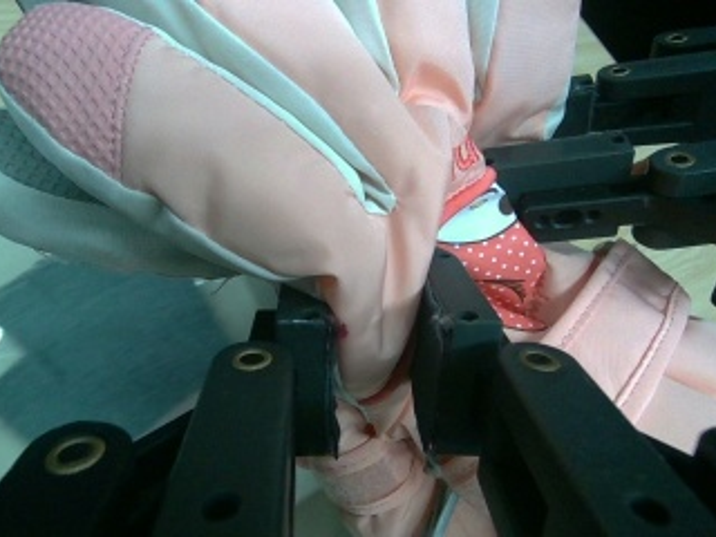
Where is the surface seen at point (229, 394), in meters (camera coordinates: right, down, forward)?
(-0.017, 0.017, 0.064)

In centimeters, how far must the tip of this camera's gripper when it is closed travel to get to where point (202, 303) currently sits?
17.9

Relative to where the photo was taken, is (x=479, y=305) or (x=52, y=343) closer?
(x=479, y=305)

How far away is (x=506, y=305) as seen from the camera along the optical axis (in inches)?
4.06

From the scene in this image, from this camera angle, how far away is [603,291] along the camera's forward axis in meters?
0.104

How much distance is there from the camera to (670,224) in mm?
94

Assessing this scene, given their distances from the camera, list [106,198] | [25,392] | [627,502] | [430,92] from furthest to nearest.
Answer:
1. [25,392]
2. [430,92]
3. [106,198]
4. [627,502]

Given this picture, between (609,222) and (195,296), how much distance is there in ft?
0.734

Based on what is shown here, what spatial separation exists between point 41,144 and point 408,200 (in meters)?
0.055

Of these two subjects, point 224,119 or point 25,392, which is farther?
point 25,392

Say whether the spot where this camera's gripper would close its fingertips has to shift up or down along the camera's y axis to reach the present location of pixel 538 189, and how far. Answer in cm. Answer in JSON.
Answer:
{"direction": "up", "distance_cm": 2.3}

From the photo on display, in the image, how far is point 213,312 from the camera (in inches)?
10.61

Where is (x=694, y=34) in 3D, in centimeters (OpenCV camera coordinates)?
(9.0, -6.3, 13.6)

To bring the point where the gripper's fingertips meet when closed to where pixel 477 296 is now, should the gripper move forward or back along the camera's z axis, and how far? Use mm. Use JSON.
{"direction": "back", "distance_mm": 33}

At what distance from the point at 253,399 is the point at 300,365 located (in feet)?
0.056

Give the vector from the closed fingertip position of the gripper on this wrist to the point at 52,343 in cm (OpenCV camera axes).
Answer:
(-15.4, 3.0, 11.8)

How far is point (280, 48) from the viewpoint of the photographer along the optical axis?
70mm

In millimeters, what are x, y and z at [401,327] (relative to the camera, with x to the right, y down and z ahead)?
(8, 11, 89)

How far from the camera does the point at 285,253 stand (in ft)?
0.244

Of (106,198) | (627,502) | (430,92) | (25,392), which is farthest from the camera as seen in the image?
(25,392)

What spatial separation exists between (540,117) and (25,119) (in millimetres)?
93

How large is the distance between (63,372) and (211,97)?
0.217 meters

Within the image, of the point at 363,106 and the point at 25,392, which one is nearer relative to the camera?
the point at 363,106

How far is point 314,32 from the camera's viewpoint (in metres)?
0.072

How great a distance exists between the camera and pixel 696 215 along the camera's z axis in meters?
0.102

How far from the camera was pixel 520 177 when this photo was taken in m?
0.095

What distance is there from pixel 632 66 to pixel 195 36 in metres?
0.121
